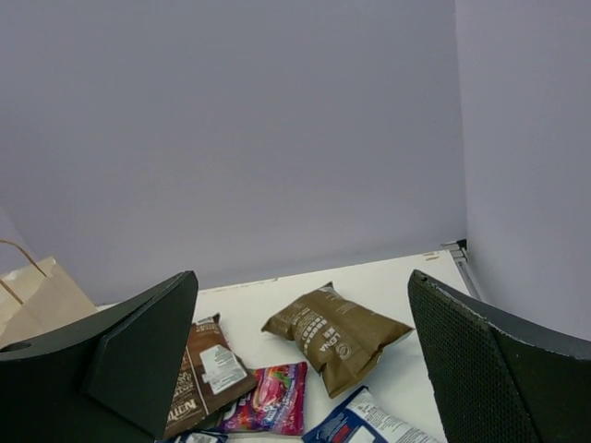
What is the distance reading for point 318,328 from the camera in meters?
0.649

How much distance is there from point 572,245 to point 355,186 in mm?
490

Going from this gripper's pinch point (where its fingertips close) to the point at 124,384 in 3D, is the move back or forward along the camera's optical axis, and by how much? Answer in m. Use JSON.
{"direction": "back", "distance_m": 0.060}

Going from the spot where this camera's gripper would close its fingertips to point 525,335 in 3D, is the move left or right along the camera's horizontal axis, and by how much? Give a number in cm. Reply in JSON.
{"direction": "right", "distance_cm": 5.0}

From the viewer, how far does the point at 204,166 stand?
86.6cm

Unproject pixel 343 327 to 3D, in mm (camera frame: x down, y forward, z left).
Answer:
(175, 638, -70)

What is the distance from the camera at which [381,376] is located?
2.092 feet

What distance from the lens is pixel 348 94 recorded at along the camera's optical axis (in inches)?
29.86

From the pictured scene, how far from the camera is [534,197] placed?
0.508m

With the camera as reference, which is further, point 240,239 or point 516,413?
point 240,239

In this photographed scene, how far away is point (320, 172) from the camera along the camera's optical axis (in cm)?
85.0

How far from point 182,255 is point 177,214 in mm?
129

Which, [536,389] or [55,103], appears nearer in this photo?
[536,389]

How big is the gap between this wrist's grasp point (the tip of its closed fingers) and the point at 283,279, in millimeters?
821

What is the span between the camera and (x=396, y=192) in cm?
86.2

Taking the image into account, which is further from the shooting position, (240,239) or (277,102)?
(240,239)

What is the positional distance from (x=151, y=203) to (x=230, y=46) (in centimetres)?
43.7

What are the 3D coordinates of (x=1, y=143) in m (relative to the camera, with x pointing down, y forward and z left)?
(-0.205, 0.877, 0.737)

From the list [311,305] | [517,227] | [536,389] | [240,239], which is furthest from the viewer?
[240,239]

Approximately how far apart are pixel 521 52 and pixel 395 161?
372 mm

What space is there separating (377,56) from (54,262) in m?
0.731

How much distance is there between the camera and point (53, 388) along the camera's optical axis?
2.54 inches

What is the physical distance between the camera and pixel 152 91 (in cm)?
78.7

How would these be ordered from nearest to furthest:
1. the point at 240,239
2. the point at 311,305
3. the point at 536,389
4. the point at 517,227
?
the point at 536,389 < the point at 517,227 < the point at 311,305 < the point at 240,239

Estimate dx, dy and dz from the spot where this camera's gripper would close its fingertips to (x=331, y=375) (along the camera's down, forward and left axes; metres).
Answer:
(0.222, 0.438, -0.047)

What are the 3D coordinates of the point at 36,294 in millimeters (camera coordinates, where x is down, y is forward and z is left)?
(111, 591, 439)

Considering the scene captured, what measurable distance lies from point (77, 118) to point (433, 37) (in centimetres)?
79.4
